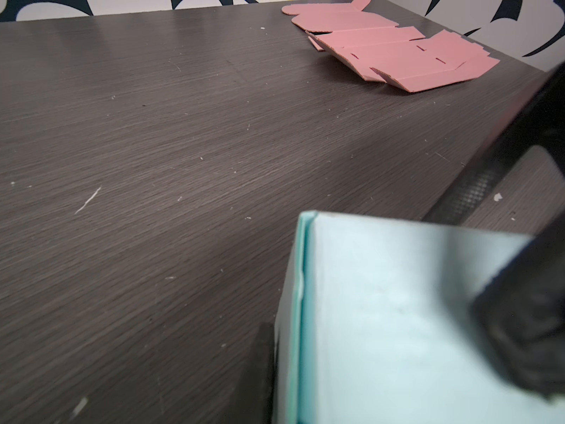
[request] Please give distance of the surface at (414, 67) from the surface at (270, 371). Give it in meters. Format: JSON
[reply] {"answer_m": 0.423}
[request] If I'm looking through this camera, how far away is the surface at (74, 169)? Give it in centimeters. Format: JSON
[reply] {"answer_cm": 18.1}
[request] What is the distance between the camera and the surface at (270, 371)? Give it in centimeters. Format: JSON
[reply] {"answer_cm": 6.7}
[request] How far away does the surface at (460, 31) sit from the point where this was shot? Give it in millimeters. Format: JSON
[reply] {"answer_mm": 520}
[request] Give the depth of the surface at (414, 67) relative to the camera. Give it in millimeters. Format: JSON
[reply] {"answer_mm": 348}
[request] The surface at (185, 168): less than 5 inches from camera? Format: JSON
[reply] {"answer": false}
